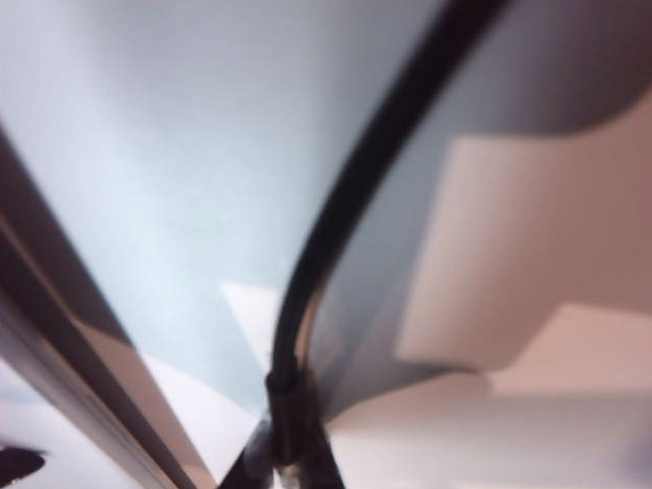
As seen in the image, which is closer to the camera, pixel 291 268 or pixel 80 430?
pixel 291 268

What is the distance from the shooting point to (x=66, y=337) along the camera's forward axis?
84 mm

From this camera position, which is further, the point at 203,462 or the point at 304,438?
the point at 203,462

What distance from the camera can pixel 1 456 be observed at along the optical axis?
0.096m

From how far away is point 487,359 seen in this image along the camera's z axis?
0.073 meters

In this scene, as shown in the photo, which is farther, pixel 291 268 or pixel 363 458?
pixel 363 458

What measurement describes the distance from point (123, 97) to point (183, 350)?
0.170 feet

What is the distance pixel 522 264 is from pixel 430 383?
35 millimetres

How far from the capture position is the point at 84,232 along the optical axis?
6.1 centimetres

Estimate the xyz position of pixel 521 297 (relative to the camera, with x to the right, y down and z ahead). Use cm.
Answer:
(2.5, 0.7, 6.0)

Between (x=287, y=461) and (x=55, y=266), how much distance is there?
0.183 ft

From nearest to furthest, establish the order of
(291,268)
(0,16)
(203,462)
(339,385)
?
(0,16) → (291,268) → (339,385) → (203,462)

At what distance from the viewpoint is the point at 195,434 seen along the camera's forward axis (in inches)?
4.73

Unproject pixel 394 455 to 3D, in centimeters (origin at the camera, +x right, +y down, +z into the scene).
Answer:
(1.6, 5.1, 11.4)

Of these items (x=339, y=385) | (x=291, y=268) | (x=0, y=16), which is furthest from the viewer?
(x=339, y=385)

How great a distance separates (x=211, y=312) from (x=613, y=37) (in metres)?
0.060

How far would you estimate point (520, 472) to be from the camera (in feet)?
0.368

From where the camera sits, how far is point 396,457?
0.375 feet

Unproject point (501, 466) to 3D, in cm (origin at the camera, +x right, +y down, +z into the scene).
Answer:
(4.1, 5.2, 11.1)

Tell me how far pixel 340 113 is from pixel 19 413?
8.6 cm

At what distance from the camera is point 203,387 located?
0.314ft

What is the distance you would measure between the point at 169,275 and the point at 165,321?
0.014 metres

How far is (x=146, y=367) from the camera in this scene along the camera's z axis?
92 millimetres
